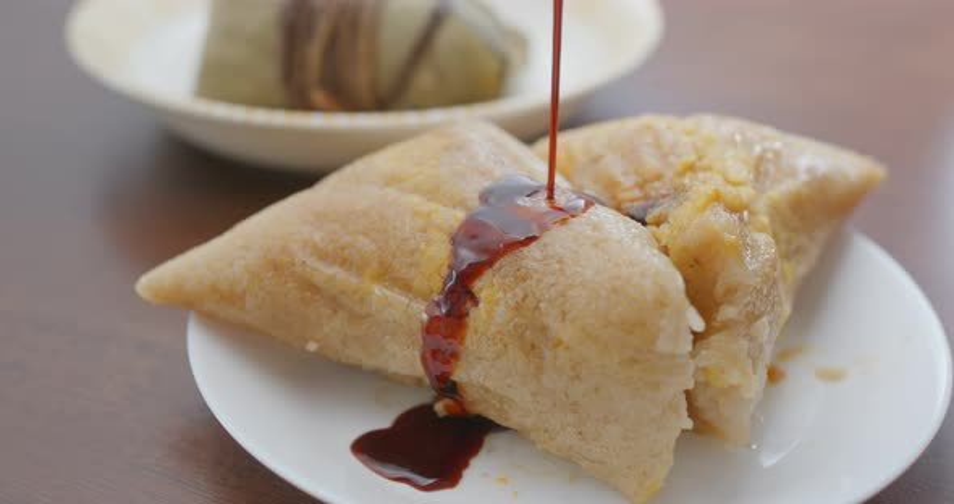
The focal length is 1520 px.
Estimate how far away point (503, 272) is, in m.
0.245
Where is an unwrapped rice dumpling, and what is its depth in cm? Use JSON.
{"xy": [725, 230], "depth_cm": 24.6}
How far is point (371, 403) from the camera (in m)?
0.262
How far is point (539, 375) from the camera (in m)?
0.242
